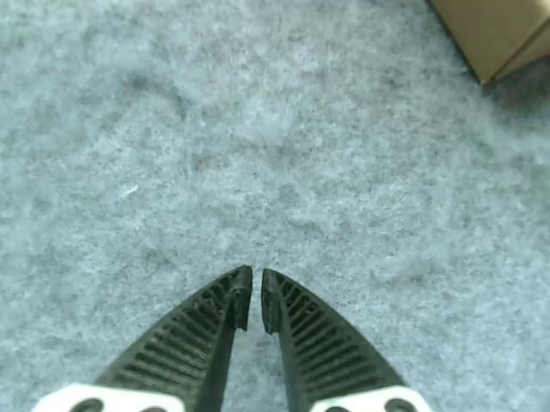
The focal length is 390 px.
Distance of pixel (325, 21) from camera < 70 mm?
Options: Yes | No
No
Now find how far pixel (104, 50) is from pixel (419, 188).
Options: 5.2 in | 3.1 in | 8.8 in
5.2 in
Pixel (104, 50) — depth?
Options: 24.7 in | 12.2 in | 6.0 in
6.0 in
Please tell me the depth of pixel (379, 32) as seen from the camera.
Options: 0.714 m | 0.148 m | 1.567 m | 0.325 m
0.148 m
